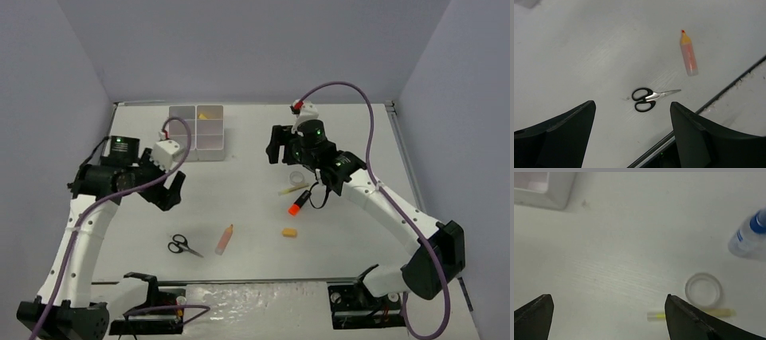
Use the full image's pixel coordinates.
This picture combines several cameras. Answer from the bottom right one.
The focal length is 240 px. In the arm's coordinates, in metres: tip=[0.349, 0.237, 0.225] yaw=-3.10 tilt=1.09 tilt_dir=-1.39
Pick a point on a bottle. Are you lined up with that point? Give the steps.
Bottle: at (754, 232)
Where the gripper would land if lowered vertically: (647, 311)
Gap right in the picture ~ 0.129 m
Gap up in the picture ~ 0.079 m
Picture right, in the arm's axes = (cos(yaw), sin(yaw)) = (cos(-3.10), sin(-3.10)) = (-0.999, -0.042)
Picture up, in the arm's axes = (-sin(yaw), cos(yaw)) = (0.042, -0.999)
Move = gap right * picture right + gap up * picture up = 0.129 * (-0.999, -0.042) + 0.079 * (0.042, -0.999) = (-0.126, -0.084) m
Target = tip + move = (0.349, 0.237) + (-0.126, -0.084) = (0.223, 0.153) m
Length of the move = sqrt((-0.126)**2 + (-0.084)**2) = 0.151 m
Lined up (within 0.02 m)? 0.151 >= 0.02, so no
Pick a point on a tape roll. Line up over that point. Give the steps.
Tape roll: at (703, 289)
Where the gripper would land if lowered vertically: (647, 311)
Gap right in the picture ~ 0.081 m
Gap up in the picture ~ 0.028 m
Picture right, in the arm's axes = (cos(yaw), sin(yaw)) = (cos(-3.10), sin(-3.10)) = (-0.999, -0.042)
Picture up, in the arm's axes = (-sin(yaw), cos(yaw)) = (0.042, -0.999)
Move = gap right * picture right + gap up * picture up = 0.081 * (-0.999, -0.042) + 0.028 * (0.042, -0.999) = (-0.080, -0.031) m
Target = tip + move = (0.349, 0.237) + (-0.080, -0.031) = (0.269, 0.206) m
Length of the move = sqrt((-0.080)**2 + (-0.031)**2) = 0.086 m
Already lined up (within 0.02 m)? 0.086 >= 0.02, so no
